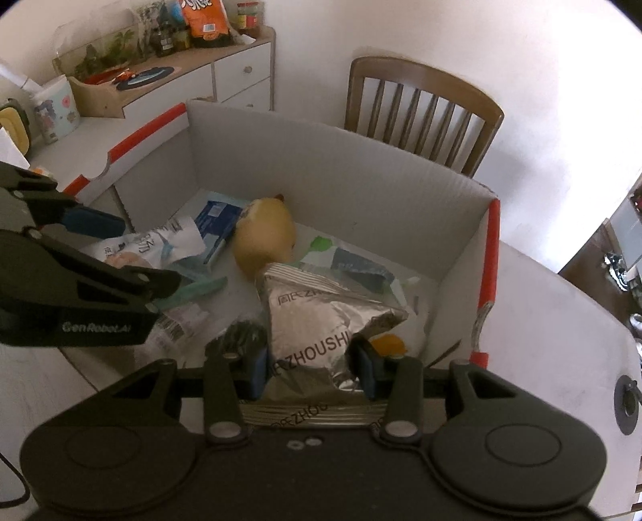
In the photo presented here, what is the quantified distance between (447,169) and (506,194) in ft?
2.942

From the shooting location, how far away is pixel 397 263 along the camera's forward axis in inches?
10.42

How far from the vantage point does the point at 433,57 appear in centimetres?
63.0

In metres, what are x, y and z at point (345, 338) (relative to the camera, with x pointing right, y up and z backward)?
(0.013, -0.027, -0.123)

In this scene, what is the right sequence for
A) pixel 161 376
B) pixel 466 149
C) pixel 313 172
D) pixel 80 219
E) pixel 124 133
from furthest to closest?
pixel 466 149
pixel 124 133
pixel 313 172
pixel 80 219
pixel 161 376

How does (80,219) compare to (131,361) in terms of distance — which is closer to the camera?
(80,219)

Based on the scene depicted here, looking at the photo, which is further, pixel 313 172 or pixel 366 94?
pixel 366 94

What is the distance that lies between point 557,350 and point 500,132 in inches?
30.03

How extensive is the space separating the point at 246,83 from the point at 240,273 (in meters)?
0.785

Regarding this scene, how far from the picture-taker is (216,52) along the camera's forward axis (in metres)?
0.613

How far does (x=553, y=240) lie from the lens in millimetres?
861

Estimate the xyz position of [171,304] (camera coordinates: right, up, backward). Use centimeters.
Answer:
(-10.0, -2.1, -19.2)

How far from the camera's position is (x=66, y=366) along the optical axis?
183 mm

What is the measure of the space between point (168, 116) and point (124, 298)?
194mm

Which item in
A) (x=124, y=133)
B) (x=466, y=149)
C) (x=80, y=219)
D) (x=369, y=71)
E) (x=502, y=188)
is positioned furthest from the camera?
(x=502, y=188)

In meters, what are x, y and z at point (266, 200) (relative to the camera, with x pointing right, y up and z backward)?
(-0.040, 0.061, -0.241)

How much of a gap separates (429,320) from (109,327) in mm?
219

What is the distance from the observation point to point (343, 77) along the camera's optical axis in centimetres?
79.7

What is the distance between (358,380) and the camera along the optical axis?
0.381ft

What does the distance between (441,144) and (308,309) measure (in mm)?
880

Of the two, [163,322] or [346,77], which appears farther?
[346,77]

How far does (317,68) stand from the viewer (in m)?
0.802

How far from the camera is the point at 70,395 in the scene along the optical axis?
17.1 cm
